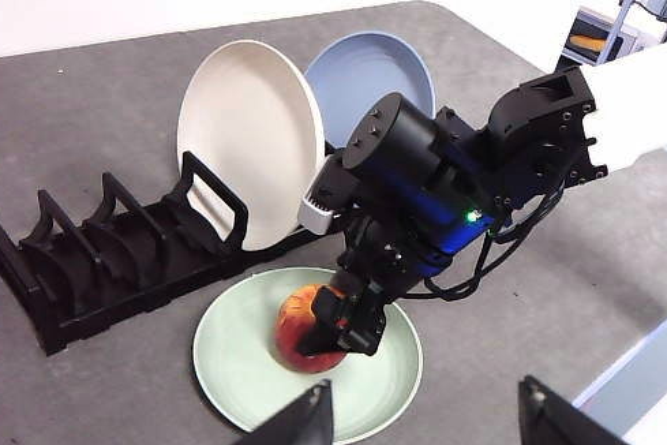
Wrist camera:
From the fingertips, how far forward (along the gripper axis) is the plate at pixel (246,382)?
35 centimetres or so.
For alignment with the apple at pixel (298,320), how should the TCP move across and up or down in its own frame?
Go 11 centimetres to the left and 15 centimetres down.
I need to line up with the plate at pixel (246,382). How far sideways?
It's 16 centimetres to the left.
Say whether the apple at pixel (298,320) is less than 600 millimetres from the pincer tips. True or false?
true
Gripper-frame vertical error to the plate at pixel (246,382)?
The gripper should go 20 centimetres down.
